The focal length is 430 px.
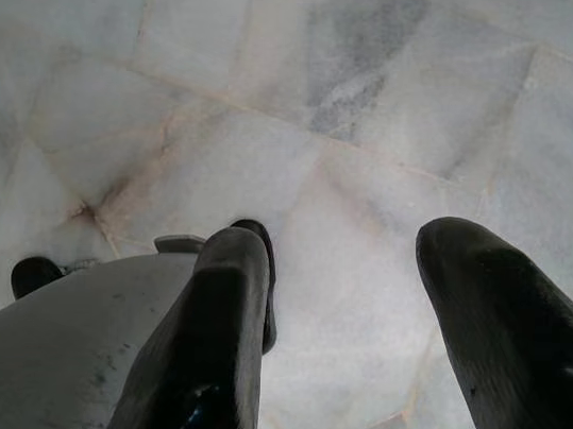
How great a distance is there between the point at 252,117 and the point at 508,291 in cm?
59.1

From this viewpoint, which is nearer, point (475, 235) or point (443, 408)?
point (475, 235)

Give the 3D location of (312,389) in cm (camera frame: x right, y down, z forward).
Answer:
(3.8, 26.0, 63.4)

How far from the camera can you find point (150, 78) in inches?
24.67

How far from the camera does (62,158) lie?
0.627 m

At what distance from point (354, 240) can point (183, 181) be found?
265 millimetres

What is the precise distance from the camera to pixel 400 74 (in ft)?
2.094

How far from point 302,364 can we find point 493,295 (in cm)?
60.3

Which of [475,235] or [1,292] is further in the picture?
[1,292]

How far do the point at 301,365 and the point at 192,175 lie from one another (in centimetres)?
32.2

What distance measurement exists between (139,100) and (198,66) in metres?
0.098

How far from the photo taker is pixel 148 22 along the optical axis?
2.023ft

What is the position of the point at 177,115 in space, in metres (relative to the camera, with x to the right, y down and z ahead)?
(-0.159, -0.144, 0.628)

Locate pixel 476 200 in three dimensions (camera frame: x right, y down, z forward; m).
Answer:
(0.287, -0.022, 0.641)

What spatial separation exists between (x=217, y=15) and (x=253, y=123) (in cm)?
16.3

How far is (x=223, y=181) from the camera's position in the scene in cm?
63.0

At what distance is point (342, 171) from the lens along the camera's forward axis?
0.634 m

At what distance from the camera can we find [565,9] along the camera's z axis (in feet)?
2.104

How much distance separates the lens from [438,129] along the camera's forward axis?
2.098ft

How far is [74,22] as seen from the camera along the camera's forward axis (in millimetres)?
613
